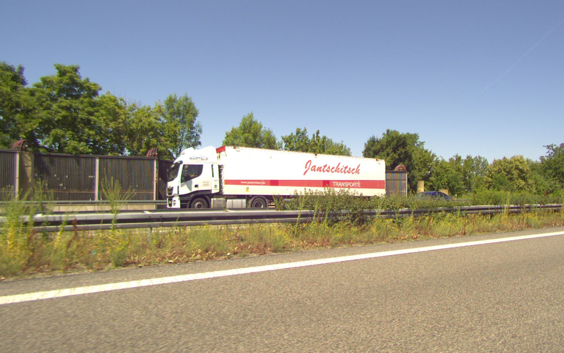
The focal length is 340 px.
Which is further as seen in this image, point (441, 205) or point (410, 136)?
point (410, 136)

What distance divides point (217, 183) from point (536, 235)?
50.4ft

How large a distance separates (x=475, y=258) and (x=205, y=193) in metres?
15.5

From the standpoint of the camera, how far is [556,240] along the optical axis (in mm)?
9372

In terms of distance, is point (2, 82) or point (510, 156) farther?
point (510, 156)

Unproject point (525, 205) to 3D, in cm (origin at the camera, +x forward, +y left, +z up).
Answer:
(1549, -1126, -128)

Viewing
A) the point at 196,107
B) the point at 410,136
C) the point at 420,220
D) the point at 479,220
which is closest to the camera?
the point at 420,220

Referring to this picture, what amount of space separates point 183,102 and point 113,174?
386 inches

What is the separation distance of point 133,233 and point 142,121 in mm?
21863

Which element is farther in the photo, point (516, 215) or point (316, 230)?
point (516, 215)

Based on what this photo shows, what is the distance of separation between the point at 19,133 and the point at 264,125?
62.5 ft

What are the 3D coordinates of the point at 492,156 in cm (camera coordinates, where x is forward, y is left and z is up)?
(6170, -3866, 344)

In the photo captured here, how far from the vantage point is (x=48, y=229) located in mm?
6378

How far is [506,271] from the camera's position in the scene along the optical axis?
5.88 m

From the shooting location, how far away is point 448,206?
1235 centimetres

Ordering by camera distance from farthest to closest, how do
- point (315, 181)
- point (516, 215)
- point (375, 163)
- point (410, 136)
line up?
point (410, 136), point (375, 163), point (315, 181), point (516, 215)

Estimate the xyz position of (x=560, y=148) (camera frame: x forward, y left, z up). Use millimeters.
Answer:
(70598, -58732, 5737)

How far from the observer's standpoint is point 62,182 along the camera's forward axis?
78.3 feet

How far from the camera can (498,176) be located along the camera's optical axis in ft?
191

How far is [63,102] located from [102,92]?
5296mm

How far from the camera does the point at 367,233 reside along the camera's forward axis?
8.61m

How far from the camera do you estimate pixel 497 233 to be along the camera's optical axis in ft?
34.7

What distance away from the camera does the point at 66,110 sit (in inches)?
981
